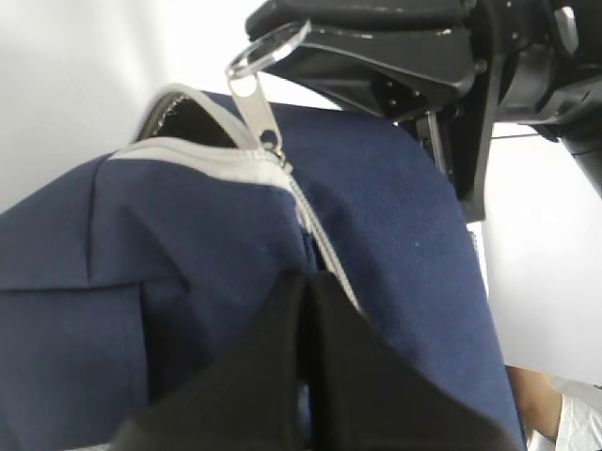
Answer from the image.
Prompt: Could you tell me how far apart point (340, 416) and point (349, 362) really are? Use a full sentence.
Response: The straight-line distance between point (340, 416) and point (349, 362) is 1.7 centimeters.

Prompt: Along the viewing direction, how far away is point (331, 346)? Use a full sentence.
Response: The range from the camera to point (331, 346) is 8.3 centimeters.

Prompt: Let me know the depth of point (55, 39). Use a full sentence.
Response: Point (55, 39) has a depth from the camera of 21.7 centimeters.

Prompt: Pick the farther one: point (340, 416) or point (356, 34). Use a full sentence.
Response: Between point (340, 416) and point (356, 34), the one lying at greater depth is point (356, 34).

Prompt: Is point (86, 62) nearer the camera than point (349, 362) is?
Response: No

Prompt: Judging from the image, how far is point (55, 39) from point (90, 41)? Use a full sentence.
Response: A string stretched from point (55, 39) to point (90, 41) would measure 1.8 centimeters.

